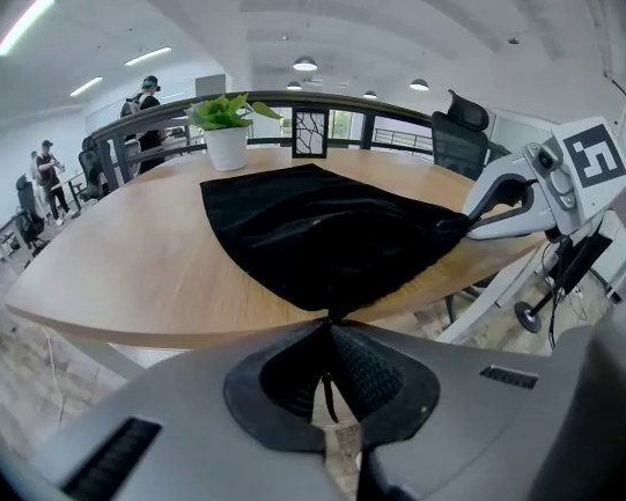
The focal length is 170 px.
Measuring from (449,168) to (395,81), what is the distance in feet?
18.504

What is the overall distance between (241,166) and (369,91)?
20.713 feet

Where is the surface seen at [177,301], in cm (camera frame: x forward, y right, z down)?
(10.9, -9.8, 3.8)

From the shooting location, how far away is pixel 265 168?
390 millimetres

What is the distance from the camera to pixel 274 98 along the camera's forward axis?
0.626 metres

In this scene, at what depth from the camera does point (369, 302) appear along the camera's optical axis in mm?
125

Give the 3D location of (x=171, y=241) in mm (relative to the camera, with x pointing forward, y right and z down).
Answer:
(161, -153, -8)

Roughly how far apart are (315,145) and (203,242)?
0.462m

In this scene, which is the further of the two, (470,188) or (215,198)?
(470,188)

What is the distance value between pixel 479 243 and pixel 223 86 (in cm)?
550.9

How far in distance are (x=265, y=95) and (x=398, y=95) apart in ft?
19.669

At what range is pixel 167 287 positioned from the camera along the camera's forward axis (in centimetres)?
11.7

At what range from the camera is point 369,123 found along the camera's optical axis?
78.1 centimetres

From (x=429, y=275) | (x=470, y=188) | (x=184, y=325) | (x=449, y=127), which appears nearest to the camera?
(x=184, y=325)

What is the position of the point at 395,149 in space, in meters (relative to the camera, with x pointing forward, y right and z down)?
(0.928, 0.515, -0.631)

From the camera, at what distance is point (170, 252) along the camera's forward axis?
14.8 centimetres

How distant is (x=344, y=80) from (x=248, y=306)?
6.416 m

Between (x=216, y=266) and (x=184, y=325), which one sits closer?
(x=184, y=325)

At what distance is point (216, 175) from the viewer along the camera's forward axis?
347 millimetres

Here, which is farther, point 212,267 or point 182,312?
point 212,267

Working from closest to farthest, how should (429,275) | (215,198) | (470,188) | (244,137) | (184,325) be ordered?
(184,325) → (429,275) → (215,198) → (244,137) → (470,188)

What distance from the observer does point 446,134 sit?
24.32 inches

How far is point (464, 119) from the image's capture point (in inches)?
22.93
